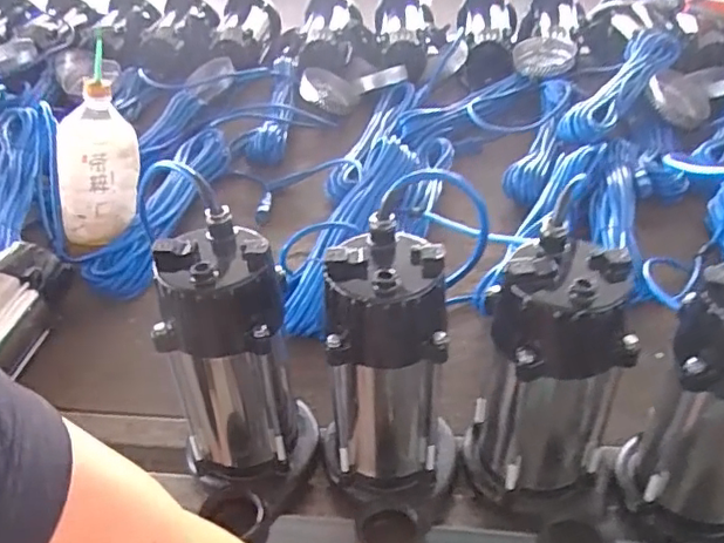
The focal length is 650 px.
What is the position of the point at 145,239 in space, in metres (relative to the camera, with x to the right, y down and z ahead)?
(-0.262, -0.038, 0.792)

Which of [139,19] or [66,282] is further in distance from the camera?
[139,19]

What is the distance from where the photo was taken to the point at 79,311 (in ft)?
2.456

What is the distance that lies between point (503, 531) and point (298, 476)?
0.594ft

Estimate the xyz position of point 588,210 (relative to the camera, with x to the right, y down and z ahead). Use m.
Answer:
(0.298, -0.080, 0.863)

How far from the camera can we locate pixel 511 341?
1.558ft

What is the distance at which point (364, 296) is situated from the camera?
44.1 cm

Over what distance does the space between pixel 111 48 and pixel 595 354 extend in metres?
1.186

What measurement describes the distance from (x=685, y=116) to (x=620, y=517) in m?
0.694

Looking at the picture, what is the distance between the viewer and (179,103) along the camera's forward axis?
1.119 m

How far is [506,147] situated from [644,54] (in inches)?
11.52

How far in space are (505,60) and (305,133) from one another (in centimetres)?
37.2

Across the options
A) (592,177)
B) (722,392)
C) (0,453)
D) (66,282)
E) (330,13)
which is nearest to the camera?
(0,453)

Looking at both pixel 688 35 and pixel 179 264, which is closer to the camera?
pixel 179 264

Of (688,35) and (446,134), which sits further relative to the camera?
(688,35)

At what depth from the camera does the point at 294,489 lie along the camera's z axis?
57.7 centimetres

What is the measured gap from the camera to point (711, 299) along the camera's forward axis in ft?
1.408

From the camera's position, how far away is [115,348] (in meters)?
0.753

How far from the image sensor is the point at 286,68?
1172mm

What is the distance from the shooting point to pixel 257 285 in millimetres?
468

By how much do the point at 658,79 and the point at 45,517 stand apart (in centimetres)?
107.1

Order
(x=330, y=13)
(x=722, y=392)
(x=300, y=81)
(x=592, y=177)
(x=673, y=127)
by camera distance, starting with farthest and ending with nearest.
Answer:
(x=330, y=13) > (x=300, y=81) > (x=673, y=127) > (x=592, y=177) > (x=722, y=392)

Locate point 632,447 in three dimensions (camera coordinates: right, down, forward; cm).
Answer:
(23.9, 15.6, 57.9)
